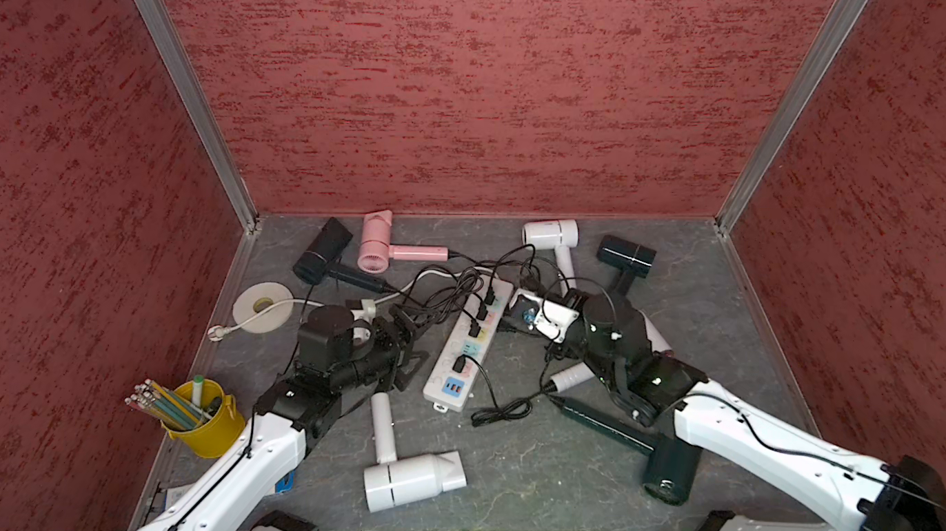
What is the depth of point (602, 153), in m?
1.110
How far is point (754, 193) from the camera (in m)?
1.163
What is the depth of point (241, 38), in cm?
92.0
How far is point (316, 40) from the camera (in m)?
0.917
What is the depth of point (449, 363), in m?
0.948
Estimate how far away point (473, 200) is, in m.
1.235
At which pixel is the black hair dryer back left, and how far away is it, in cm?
(312, 266), 107.1 cm
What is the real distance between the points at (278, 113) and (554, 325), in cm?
74.1
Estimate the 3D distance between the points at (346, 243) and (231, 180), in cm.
30.2
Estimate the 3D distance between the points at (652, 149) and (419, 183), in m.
0.533
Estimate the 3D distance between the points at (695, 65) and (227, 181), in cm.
102.4
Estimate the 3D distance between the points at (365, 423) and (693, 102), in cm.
90.2
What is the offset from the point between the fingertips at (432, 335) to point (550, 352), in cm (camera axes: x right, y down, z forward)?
17.5, 1.6, -7.2
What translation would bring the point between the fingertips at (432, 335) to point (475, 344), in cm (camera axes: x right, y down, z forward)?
7.1, 4.5, 18.8
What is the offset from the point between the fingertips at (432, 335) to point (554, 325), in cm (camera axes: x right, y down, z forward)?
17.3, -2.9, -11.1
